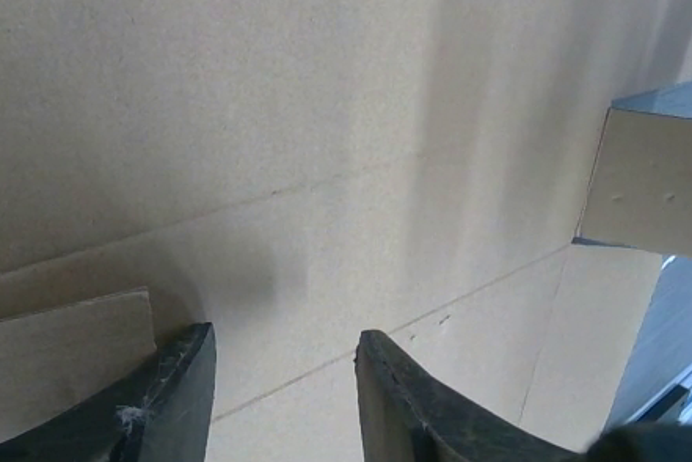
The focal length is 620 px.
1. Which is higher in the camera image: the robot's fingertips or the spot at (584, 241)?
The spot at (584, 241).
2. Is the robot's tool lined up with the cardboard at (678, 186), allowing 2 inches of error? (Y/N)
N.
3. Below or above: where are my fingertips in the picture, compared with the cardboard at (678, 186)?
Below.
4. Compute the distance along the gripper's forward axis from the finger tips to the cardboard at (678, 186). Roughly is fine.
3 inches.
